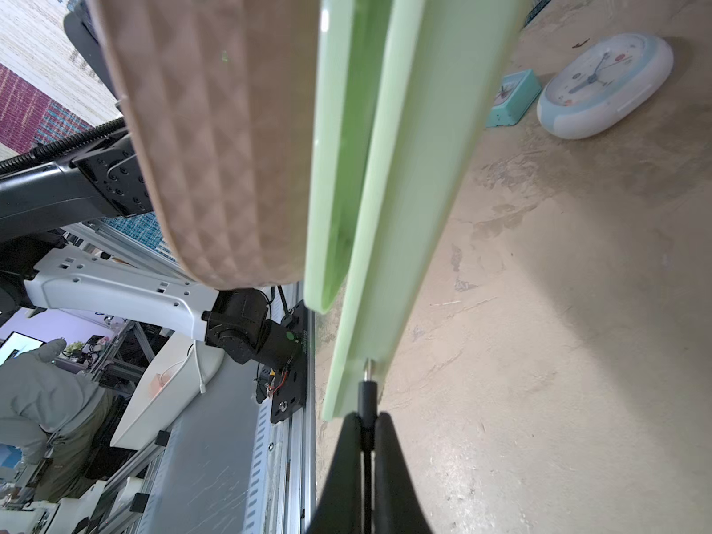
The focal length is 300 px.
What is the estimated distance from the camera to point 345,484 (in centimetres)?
6.7

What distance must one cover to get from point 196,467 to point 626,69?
0.811 meters

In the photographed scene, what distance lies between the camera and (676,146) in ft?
0.759

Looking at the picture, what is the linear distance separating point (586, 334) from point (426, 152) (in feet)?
0.769

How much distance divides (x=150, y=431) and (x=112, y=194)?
70.8 cm

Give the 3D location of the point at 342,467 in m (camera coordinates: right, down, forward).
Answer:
(-0.003, 0.045, 0.073)

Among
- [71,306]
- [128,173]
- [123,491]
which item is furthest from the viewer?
[123,491]

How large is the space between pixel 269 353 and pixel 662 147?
504 mm

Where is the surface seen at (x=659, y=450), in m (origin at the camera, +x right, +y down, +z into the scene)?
(0.173, 0.098, 0.162)

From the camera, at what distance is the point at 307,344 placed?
50.8 centimetres

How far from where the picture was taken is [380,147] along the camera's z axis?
0.185ft

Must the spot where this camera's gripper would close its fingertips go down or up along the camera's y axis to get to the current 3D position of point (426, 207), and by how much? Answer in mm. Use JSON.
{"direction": "up", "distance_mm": 62}

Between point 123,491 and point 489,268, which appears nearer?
point 489,268

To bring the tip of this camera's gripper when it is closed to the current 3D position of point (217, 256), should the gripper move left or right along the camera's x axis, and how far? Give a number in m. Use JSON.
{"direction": "left", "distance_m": 0.046}

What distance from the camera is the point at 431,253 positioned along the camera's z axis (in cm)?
7.4

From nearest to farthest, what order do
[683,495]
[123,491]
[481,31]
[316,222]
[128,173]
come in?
[481,31] → [316,222] → [683,495] → [128,173] → [123,491]

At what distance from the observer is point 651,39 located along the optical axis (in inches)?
10.17

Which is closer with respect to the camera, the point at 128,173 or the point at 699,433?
the point at 699,433

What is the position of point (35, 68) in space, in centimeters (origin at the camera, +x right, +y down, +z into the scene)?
(-53.6, -31.0, 52.8)

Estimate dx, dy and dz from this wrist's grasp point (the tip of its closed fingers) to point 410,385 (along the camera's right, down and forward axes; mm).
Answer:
(51, 64, 215)

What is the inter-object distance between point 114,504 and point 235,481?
527 mm

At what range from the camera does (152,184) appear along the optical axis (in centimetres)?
7.6

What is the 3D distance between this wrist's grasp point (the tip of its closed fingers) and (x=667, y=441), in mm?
189

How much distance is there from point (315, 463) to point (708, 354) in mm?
361

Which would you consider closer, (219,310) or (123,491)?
(219,310)

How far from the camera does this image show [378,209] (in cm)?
6.4

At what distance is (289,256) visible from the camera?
0.093 m
